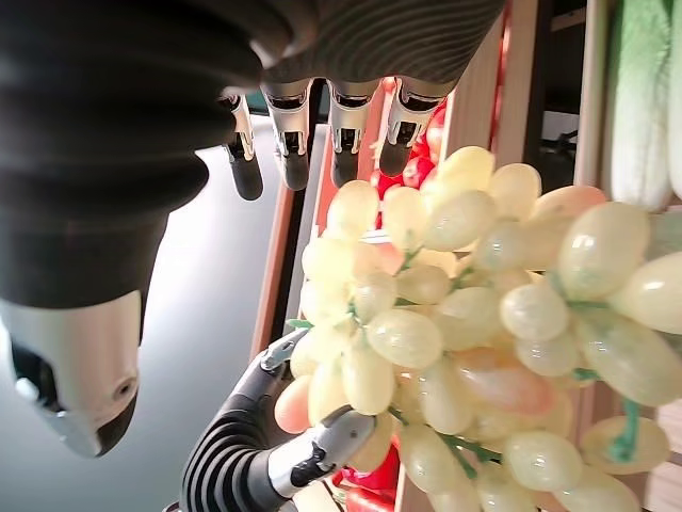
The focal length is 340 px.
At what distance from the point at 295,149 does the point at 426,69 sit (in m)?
0.077

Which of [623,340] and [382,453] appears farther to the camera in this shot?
[382,453]

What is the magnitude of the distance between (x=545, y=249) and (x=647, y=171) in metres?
0.396

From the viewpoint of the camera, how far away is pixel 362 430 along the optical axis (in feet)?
0.443

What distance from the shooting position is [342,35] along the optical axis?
0.243 feet

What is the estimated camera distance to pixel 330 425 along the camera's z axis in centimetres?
13.8

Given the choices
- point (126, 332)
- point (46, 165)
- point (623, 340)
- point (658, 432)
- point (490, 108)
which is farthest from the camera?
point (490, 108)

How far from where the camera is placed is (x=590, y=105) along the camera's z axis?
404 mm

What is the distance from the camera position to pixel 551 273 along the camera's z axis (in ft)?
0.355

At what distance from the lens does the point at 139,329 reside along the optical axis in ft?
0.229

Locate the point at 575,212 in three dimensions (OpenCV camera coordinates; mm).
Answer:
(79, -19, 107)

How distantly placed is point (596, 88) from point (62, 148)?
1.817ft

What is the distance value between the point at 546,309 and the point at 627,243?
2.9cm

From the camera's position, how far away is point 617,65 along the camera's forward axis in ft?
1.325

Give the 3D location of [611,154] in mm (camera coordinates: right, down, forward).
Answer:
(336, -141, 398)

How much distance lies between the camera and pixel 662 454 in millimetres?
118

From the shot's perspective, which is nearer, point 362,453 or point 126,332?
point 126,332

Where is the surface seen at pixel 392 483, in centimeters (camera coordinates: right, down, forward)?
(9.2, 28.3, 46.1)

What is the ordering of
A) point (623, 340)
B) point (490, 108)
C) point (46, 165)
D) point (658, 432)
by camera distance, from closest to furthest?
point (46, 165) < point (623, 340) < point (658, 432) < point (490, 108)

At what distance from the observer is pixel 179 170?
0.181ft

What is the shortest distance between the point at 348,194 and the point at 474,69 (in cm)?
36.0

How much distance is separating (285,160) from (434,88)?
0.079 m

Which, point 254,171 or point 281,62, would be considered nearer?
point 281,62
